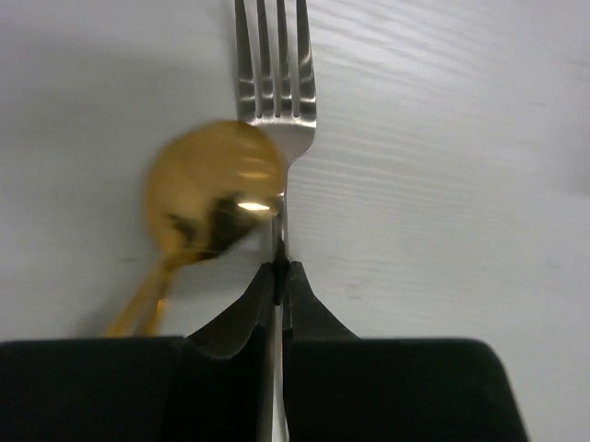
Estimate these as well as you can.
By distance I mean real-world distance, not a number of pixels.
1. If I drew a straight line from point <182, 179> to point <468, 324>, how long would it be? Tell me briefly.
roughly 15.5 centimetres
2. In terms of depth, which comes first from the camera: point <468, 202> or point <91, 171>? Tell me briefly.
That would be point <91, 171>.
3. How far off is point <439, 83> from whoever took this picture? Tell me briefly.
Roughly 13.4 centimetres from the viewpoint.
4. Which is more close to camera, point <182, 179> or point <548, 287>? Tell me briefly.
point <182, 179>
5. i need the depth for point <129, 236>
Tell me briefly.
13.5 centimetres, roughly.
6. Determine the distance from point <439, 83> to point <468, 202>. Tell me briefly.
About 5.3 centimetres apart.
